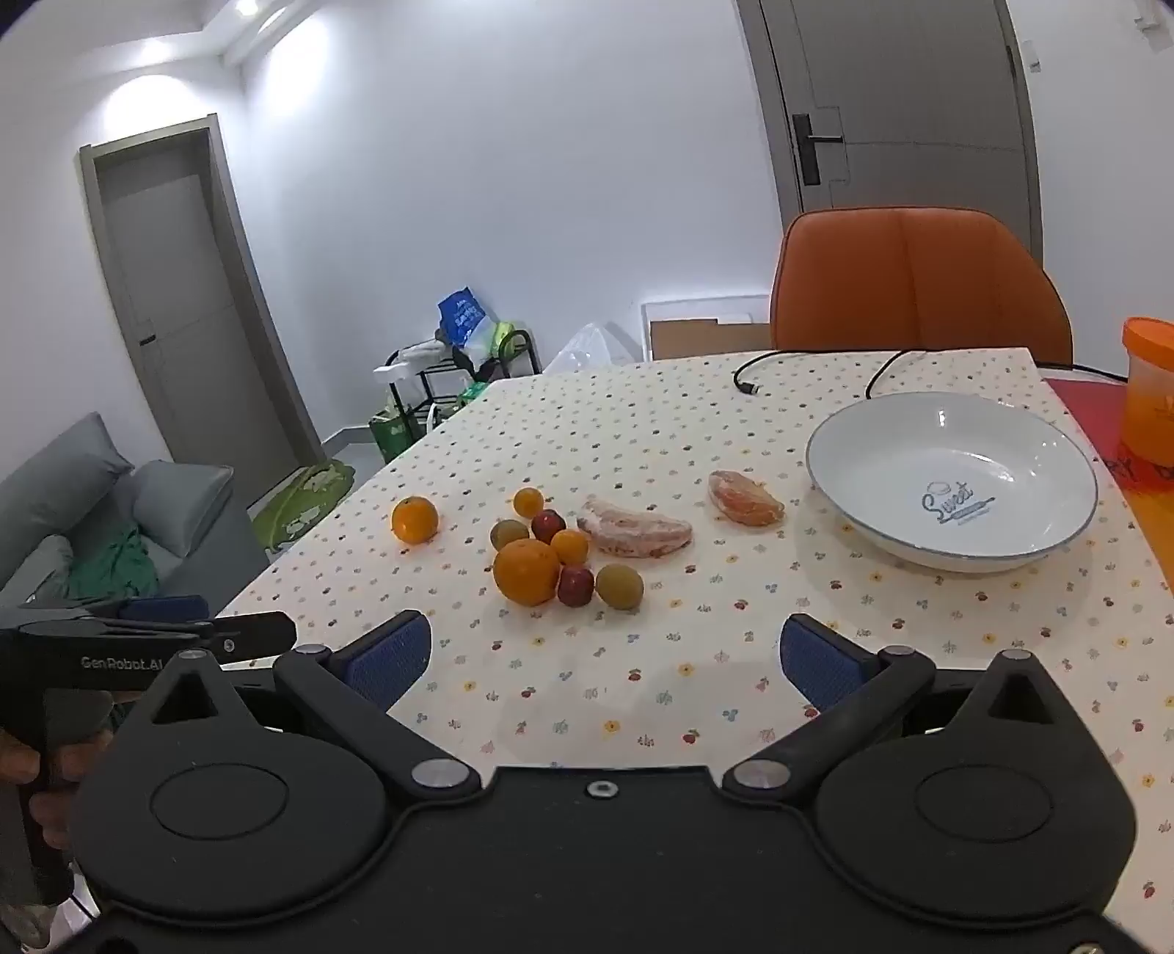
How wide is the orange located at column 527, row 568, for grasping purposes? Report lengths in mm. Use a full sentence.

The orange located at column 527, row 568 measures 41 mm across.

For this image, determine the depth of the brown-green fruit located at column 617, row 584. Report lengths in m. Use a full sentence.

The camera is separated from the brown-green fruit located at column 617, row 584 by 0.308 m.

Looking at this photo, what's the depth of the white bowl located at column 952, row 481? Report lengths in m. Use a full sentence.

The white bowl located at column 952, row 481 lies at roughly 0.332 m from the camera.

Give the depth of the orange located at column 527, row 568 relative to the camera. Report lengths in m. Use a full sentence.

The z-distance from the camera to the orange located at column 527, row 568 is 0.323 m.

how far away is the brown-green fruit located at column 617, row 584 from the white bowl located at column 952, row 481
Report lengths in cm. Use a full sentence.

The estimated distance from the brown-green fruit located at column 617, row 584 to the white bowl located at column 952, row 481 is 24.6 cm.

